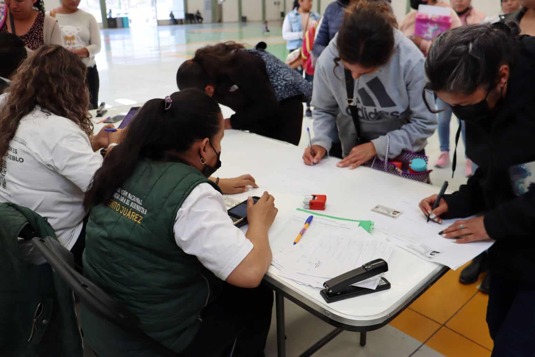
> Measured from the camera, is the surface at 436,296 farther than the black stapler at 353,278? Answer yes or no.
yes
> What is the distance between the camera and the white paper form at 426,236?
around 166 centimetres
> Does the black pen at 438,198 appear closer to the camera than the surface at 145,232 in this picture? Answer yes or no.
no
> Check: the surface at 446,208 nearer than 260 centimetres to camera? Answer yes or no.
yes
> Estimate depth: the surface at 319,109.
around 245 centimetres
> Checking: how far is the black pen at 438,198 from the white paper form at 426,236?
around 15 centimetres
